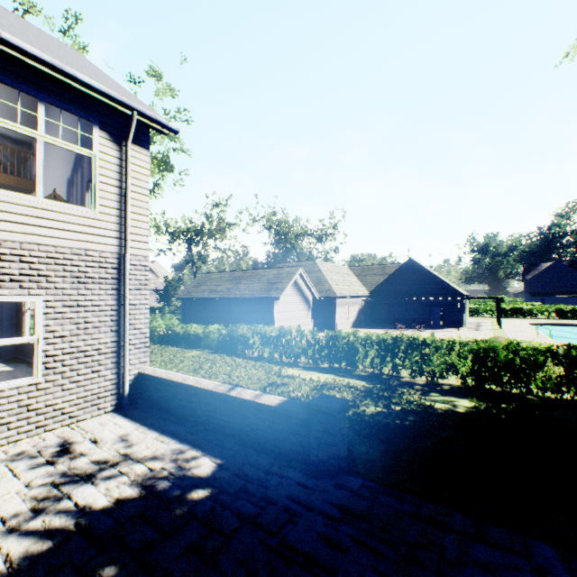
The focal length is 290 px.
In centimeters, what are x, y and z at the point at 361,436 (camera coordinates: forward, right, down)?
(544, 139, 280)

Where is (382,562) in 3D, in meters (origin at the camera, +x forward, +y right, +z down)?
(2.72, 0.89, 2.58)

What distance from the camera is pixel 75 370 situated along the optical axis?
581 centimetres

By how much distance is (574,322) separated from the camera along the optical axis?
3531 cm

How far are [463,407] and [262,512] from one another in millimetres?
7856

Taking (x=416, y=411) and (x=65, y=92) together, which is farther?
(x=416, y=411)

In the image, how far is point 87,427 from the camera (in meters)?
5.59

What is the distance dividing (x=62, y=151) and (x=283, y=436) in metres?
11.7

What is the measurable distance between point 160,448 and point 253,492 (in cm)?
202

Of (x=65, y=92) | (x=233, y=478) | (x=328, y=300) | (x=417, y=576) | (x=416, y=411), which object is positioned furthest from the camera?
(x=328, y=300)

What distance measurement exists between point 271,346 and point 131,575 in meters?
14.2

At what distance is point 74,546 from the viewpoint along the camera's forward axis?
2.92 metres

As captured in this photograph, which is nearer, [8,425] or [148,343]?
[8,425]

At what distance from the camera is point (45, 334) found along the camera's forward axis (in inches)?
214

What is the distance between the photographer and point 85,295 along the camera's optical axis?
5984mm

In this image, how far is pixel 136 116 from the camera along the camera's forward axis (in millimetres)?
6605

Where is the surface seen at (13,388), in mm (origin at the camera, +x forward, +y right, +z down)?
(5043, -4814, 1741)

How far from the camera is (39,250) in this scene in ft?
17.6

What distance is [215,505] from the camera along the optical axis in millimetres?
3484

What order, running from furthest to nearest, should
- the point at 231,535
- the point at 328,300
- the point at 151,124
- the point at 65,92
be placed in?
the point at 328,300 > the point at 151,124 > the point at 65,92 > the point at 231,535

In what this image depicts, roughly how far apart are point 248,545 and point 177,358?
1225 centimetres

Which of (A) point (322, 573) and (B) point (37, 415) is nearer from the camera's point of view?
(A) point (322, 573)

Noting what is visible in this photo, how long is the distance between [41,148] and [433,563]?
8.46m
